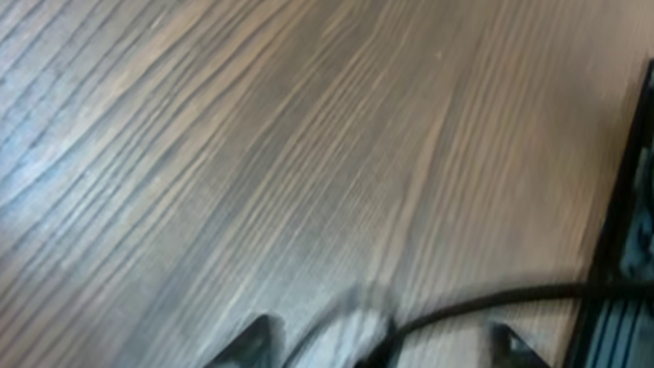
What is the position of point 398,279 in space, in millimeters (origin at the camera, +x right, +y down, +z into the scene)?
(44, 57, 323)

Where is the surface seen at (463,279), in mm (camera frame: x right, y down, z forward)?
(91, 64, 352)

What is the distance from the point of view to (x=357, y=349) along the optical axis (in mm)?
305

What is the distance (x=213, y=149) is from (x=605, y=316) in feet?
1.094

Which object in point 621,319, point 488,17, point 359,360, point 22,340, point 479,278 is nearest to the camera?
point 22,340

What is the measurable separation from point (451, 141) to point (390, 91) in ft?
0.193

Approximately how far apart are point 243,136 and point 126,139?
0.181 ft

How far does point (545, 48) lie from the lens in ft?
1.383

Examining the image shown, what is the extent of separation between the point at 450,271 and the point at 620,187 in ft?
0.716

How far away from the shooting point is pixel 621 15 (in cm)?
49.4

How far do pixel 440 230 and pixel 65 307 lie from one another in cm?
21.2

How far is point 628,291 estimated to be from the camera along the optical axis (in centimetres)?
41.4

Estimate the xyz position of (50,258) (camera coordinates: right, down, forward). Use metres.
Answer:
(-0.110, 0.029, 0.231)

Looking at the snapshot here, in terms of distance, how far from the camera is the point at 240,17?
0.919 feet

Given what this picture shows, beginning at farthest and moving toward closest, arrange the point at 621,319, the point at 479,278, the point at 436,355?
1. the point at 621,319
2. the point at 479,278
3. the point at 436,355

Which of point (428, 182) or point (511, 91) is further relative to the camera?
point (511, 91)

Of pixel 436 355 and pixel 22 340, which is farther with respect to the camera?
pixel 436 355

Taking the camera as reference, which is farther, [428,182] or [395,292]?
[428,182]

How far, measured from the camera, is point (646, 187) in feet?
1.427

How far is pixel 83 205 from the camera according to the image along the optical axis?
9.37 inches

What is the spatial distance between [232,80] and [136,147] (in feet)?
0.190

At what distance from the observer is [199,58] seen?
26.8cm

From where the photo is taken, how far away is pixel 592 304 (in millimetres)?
415
